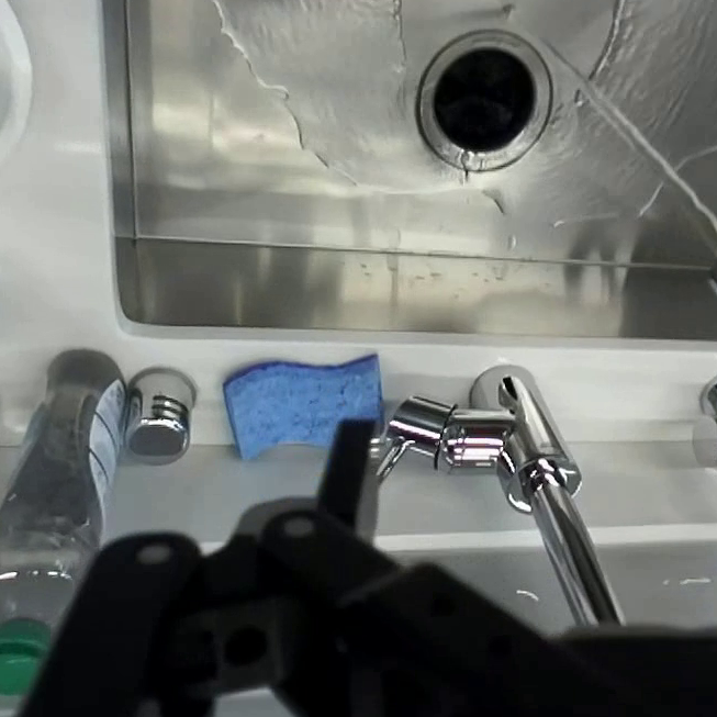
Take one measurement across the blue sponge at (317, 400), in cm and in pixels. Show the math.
Real size ≈ 10.8 cm
Opposite edges: (228, 415), (381, 390)
Size in the image = sqrt((381 - 228)^2 + (415 - 390)^2) = 155 px
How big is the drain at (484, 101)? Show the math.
Real size ≈ 11.4 cm
Opposite edges: (484, 31), (484, 170)
Size in the image = 170 - 31 = 139 px
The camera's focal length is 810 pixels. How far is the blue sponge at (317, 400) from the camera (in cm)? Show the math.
Depth = focal length * real size / size in the image = 810 * 10.8 / 155 = 56.4 cm
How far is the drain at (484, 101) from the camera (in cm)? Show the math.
Depth = focal length * real size / size in the image = 810 * 11.4 / 139 = 66.4 cm
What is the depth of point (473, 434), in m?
0.549
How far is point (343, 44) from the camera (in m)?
0.630
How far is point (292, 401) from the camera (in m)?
0.568
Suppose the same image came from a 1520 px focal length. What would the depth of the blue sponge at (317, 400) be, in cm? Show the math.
Depth = focal length * real size / size in the image = 1520 * 10.8 / 155 = 105.9 cm
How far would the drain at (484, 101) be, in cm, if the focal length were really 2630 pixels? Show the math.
Depth = focal length * real size / size in the image = 2630 * 11.4 / 139 = 215.7 cm
